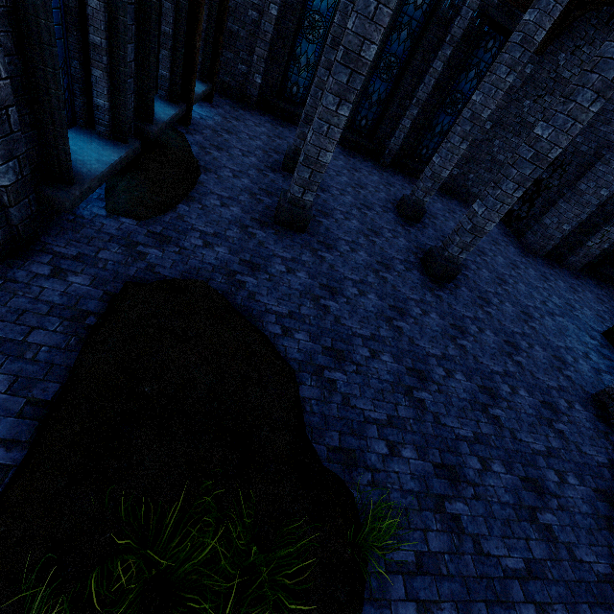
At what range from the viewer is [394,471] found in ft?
12.2

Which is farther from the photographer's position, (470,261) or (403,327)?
(470,261)

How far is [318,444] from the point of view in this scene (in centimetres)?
358

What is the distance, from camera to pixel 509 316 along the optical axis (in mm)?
7918

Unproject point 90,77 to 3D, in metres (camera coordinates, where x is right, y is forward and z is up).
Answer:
(-3.27, 4.64, 3.47)

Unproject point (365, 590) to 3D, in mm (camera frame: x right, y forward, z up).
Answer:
(528, 2795, -2581)

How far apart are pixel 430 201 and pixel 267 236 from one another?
8958 mm

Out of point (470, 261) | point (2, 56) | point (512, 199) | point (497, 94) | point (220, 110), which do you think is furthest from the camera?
point (220, 110)

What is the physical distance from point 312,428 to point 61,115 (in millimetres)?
4643

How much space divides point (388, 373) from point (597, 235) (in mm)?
13224

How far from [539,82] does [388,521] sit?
51.1 feet

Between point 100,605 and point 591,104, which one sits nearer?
point 100,605

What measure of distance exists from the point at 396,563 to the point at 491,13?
15.1m

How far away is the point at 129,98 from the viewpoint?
17.7 feet

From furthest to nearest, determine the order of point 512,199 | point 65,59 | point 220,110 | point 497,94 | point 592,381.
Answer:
point 220,110, point 497,94, point 592,381, point 512,199, point 65,59

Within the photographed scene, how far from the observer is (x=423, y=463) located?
3.94m

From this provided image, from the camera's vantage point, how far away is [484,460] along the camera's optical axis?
4.35m

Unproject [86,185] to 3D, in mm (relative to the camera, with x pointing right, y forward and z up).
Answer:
(-3042, 4242, 1677)

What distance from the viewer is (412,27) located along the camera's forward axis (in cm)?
1067

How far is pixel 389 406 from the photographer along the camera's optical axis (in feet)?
14.3

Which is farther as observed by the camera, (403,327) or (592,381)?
(592,381)

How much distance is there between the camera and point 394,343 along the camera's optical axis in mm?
5371

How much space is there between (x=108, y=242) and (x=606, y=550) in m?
8.08
